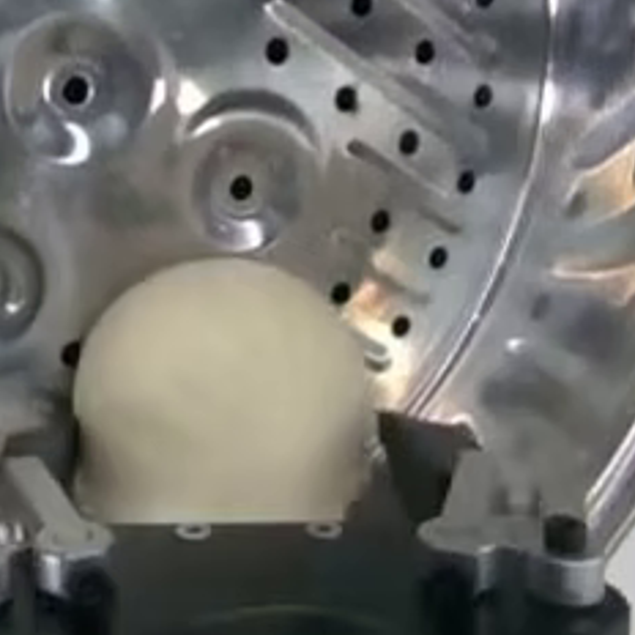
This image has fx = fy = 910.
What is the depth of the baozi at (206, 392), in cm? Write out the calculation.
Real size ≈ 7.7 cm
Endpoints: (75, 390), (373, 396)
Size in pixels = √((373 − 75)² + (396 − 390)²) = 298 px
Distance from the camera = focal length × real size ÷ size in pixels = 910 × 7.7 ÷ 298 = 23.5 cm
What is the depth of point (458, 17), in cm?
24.3
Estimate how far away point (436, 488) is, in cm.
19.0
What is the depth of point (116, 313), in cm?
23.9
